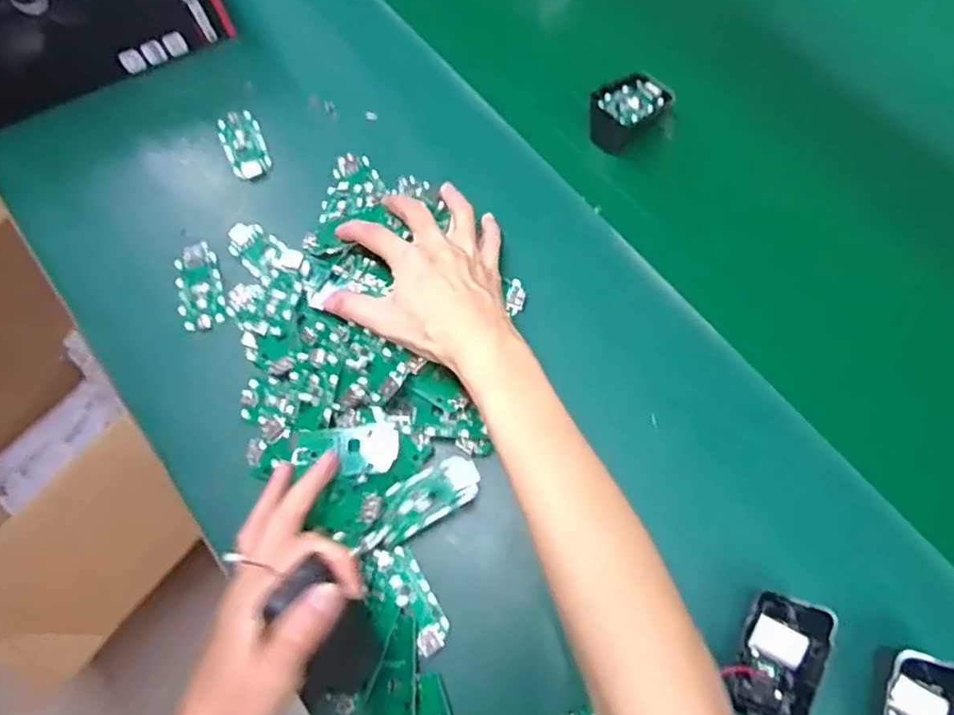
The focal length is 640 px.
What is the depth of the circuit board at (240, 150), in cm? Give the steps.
Edge pixels: (231, 111), (256, 180)
Actual size ≈ 5.8 cm
Apparent size = √((256 - 231)² + (180 - 111)²) = 73 px
Distance = focal length · actual size / apparent size = 640 · 5.8 / 73 = 50.8 cm
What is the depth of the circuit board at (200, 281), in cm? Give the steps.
Edge pixels: (194, 244), (205, 332)
Actual size ≈ 6.4 cm
Apparent size = √((205 - 194)² + (332 - 244)²) = 89 px
Distance = focal length · actual size / apparent size = 640 · 6.4 / 89 = 46.0 cm
